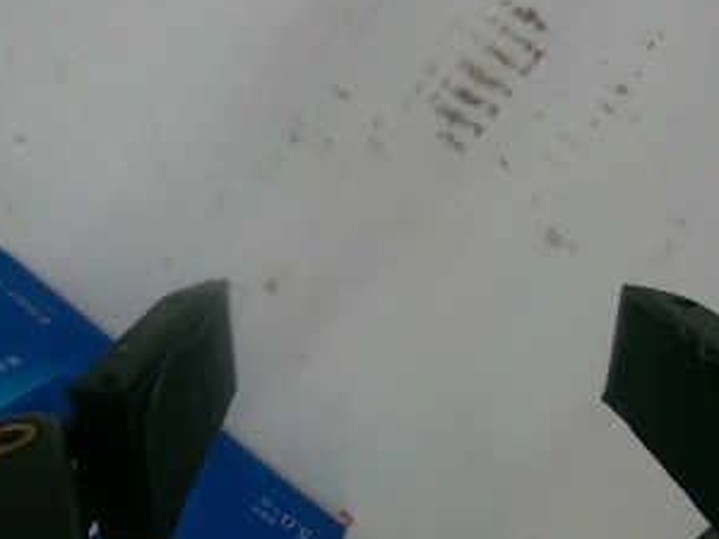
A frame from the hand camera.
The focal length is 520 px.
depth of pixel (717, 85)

Maybe 23.8 cm.

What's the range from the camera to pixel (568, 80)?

24.5 cm, roughly.

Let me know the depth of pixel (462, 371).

Approximately 26.8 cm.

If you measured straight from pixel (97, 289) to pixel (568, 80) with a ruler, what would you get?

Close to 26.4 cm.

